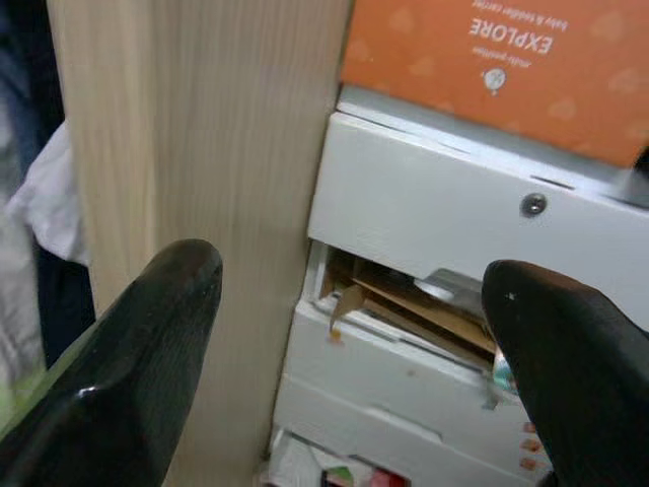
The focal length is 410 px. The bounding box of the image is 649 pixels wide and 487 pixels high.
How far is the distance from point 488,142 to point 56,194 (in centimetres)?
37.7

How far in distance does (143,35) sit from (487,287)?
5.25 inches

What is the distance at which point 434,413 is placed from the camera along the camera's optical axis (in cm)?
55.9

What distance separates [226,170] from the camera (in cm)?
23.4

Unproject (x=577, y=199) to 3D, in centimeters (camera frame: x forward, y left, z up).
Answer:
(36.6, -22.0, 3.8)

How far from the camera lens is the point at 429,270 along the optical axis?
0.44 m

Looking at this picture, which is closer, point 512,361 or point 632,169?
point 512,361

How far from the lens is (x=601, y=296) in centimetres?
7.4

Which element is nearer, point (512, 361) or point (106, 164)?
point (512, 361)

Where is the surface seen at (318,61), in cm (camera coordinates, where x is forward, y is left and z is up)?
(33.1, 0.8, 14.5)

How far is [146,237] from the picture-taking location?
0.18 meters

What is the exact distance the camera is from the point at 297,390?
63.8 cm

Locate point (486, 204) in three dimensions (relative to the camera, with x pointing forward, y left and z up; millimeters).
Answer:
(393, -149, 36)

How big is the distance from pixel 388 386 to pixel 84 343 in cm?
54.6

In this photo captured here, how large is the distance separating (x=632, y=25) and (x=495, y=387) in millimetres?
386

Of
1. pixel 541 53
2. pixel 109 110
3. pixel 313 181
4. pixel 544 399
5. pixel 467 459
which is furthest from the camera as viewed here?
pixel 467 459

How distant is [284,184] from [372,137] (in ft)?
0.35

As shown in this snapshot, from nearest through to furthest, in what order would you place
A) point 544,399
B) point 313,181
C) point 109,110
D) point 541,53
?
1. point 544,399
2. point 109,110
3. point 541,53
4. point 313,181

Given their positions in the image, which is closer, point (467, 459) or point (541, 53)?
point (541, 53)

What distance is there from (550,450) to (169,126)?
163 mm

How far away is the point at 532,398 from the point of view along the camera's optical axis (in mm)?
81

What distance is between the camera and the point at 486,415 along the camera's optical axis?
20.70 inches

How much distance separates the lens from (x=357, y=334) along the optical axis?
54.2cm
